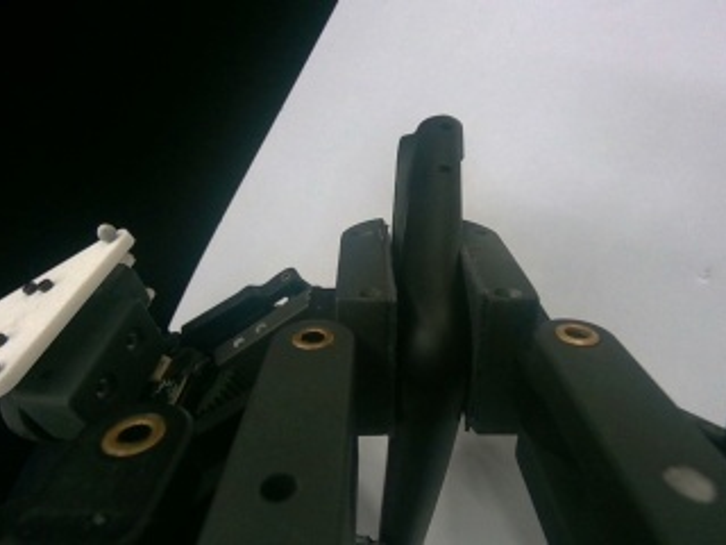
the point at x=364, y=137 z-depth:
37.7 cm.
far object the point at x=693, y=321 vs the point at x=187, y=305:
The point at x=187, y=305.
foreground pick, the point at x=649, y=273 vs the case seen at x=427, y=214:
The case seen at x=427, y=214.
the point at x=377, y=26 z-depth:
41.0 cm.
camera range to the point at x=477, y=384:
8.2 cm.
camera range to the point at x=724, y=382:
17.3 cm.
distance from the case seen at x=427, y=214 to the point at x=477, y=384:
3.7 cm.
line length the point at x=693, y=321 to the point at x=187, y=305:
44.3 cm.
